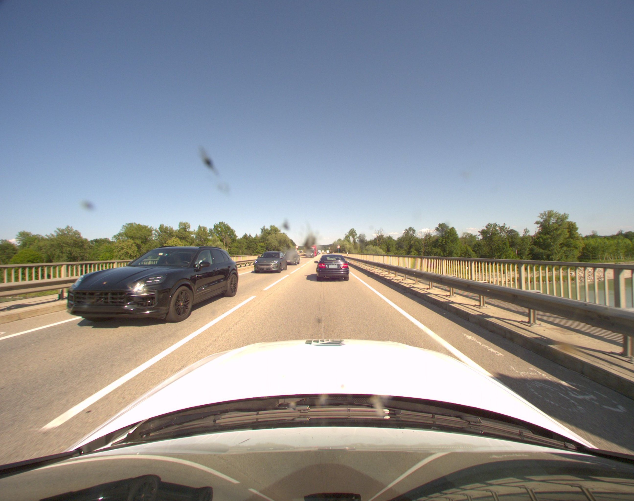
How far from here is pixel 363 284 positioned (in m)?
11.3

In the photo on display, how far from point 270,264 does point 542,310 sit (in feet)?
48.6

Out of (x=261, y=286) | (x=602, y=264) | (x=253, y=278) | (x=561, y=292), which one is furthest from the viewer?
(x=253, y=278)

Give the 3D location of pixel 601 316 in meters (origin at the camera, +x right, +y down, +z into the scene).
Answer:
(3.42, 0.82, 2.90)

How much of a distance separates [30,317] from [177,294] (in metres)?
3.80

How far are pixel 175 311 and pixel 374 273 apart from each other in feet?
39.6

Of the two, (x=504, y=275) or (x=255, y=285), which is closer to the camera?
(x=504, y=275)

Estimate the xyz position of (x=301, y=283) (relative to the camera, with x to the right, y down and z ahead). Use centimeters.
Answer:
(-97, 169, 1177)

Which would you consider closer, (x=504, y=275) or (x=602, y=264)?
(x=602, y=264)

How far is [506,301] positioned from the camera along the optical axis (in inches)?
173

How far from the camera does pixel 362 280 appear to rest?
1267 cm

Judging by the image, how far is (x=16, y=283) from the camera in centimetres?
550

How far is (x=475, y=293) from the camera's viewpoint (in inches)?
209

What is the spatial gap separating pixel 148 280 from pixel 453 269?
9483 mm

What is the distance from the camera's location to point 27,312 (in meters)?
5.52

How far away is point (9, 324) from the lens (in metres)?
5.13

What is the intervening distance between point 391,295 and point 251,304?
184 inches

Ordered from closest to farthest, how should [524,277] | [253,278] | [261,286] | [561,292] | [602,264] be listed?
1. [602,264]
2. [561,292]
3. [524,277]
4. [261,286]
5. [253,278]

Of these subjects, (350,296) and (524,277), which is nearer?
(524,277)

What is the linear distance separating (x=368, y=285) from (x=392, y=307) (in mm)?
4378

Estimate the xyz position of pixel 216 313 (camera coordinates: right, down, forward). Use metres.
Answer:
(-2.69, 1.62, 6.08)

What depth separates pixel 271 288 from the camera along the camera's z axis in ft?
34.0

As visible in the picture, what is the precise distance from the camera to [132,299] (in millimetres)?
4638
